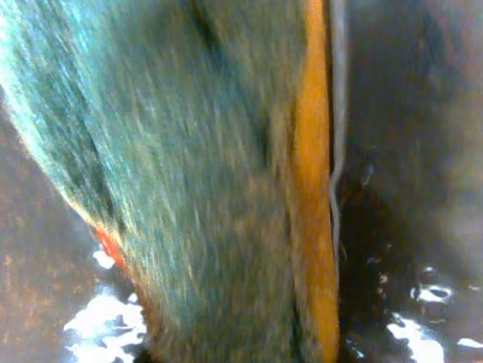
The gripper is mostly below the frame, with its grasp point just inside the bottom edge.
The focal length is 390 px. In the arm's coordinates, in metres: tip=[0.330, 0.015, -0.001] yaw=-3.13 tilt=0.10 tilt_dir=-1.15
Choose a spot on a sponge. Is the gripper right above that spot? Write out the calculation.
Sponge: at (212, 202)
Where the gripper would land: (242, 354)
Gap right in the picture ≈ -0.004 m
Gap up in the picture ≈ 0.044 m
Picture right, in the arm's axes = (cos(yaw), sin(yaw)) = (cos(-3.13), sin(-3.13)) = (-1.000, -0.012)
Picture up, in the arm's axes = (-sin(yaw), cos(yaw)) = (0.012, -1.000)
Move = gap right × picture right + gap up × picture up = -0.004 × (-1.000, -0.012) + 0.044 × (0.012, -1.000) = (0.005, -0.044) m
Target = tip + move = (0.330, 0.015) + (0.005, -0.044) = (0.335, -0.029) m
Length of the move = √(0.005² + (-0.044)²) = 0.044 m
Lined up (within 0.02 m)? 0.044 ≥ 0.02, so no
